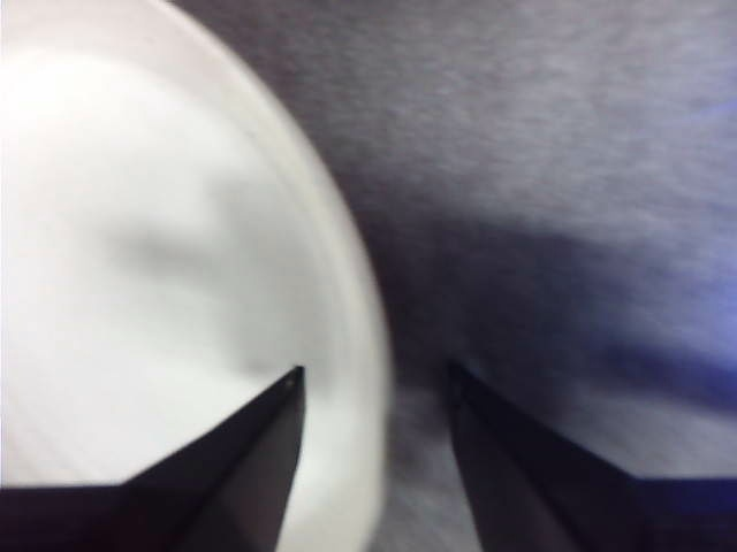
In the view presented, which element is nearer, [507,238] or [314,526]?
[507,238]

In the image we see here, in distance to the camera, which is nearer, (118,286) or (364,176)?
(364,176)

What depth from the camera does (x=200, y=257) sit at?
14.6cm

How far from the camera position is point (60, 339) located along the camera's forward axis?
7.39 inches

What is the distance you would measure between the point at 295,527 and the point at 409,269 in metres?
0.10

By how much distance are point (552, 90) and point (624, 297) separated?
45 millimetres

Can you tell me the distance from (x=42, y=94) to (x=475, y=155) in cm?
12.7

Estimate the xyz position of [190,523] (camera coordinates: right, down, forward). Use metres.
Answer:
(-0.025, 0.033, 0.069)

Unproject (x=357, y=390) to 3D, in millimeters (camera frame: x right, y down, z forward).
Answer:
(-5, 31, 142)

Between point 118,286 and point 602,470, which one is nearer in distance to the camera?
point 602,470

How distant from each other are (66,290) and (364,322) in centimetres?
11.1

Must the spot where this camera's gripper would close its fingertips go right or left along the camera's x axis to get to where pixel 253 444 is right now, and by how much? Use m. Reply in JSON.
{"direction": "left", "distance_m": 0.021}

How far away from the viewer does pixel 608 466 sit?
8.3 centimetres

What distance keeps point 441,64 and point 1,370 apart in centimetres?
20.2

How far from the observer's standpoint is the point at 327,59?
0.394ft

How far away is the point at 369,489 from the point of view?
6.00 inches

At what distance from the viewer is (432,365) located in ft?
0.45

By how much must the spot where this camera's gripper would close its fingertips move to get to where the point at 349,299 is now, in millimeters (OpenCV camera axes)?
(-7, -21, 1)

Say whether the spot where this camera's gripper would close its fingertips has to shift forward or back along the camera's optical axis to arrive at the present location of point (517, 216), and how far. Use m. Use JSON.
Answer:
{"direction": "back", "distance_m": 0.018}

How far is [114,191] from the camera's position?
15.2cm

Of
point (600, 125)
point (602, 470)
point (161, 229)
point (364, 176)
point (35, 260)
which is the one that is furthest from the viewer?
point (35, 260)

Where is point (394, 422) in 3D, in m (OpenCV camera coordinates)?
(0.005, 0.041, 0.148)

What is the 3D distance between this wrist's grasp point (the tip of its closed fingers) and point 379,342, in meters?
0.01

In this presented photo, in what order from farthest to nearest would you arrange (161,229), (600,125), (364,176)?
(161,229) > (364,176) > (600,125)

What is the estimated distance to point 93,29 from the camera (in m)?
0.14

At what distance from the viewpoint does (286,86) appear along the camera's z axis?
4.97 inches
